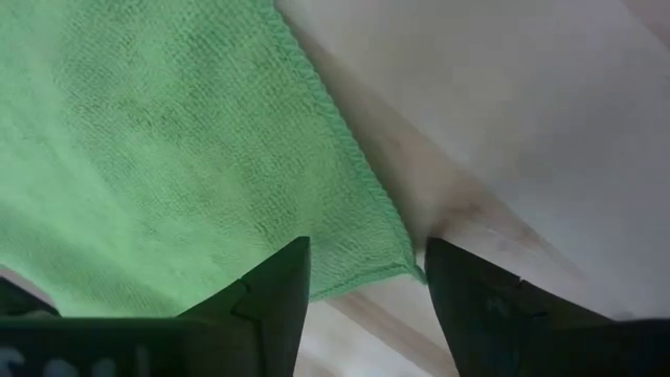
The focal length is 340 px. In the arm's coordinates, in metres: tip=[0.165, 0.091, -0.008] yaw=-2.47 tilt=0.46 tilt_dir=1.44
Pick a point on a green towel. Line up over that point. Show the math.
Green towel: pixel (182, 160)
Where the gripper would land: (372, 241)
Offset right in the image: about -0.068 m
Offset up in the image: about 0.018 m
Image right, in the arm's axes = (cos(yaw), sin(yaw)) = (cos(-2.47), sin(-2.47)) = (-0.783, -0.622)
Image up, in the arm's axes = (-sin(yaw), cos(yaw)) = (0.622, -0.783)
Move = offset right * image right + offset up * image up = -0.068 * (-0.783, -0.622) + 0.018 * (0.622, -0.783) = (0.064, 0.028) m
Target = tip + move = (0.165, 0.091) + (0.064, 0.028) = (0.229, 0.119) m
Distance to move = sqrt(0.064^2 + 0.028^2) = 0.070 m
Already lined up (within 0.02 m)? 0.070 >= 0.02, so no
